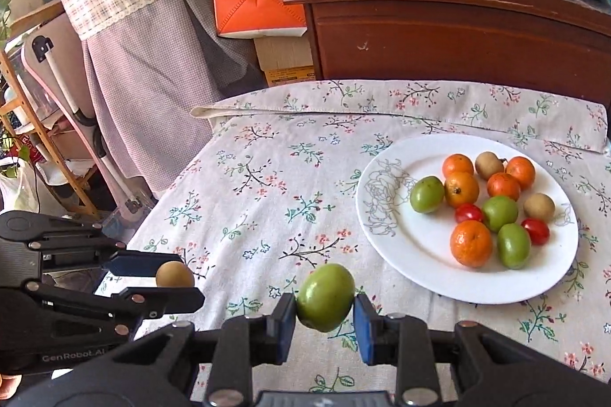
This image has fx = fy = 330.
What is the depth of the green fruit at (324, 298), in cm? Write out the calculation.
Actual span: about 3.1 cm
Edge pixels: (312, 328), (339, 264)
Span in the image = sqrt((339 - 312)^2 + (328 - 264)^2) = 69 px
Depth = focal length * actual span / span in the image = 330 * 3.1 / 69 = 14.8 cm
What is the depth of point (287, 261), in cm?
26.8
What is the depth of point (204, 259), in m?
0.282
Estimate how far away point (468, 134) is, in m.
0.356
